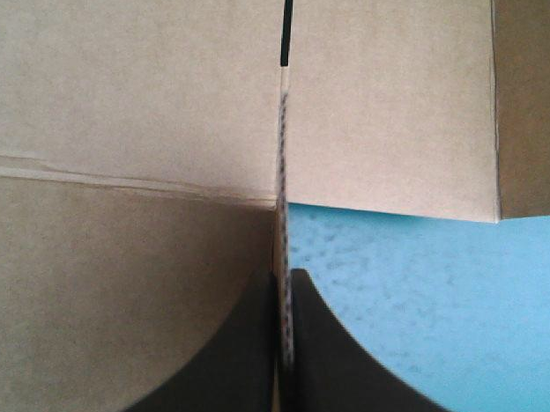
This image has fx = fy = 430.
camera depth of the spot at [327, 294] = 20.7cm
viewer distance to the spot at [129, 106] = 18.6cm
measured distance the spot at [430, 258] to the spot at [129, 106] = 16.4cm
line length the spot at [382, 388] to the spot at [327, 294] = 14.0cm
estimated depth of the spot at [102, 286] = 17.8cm
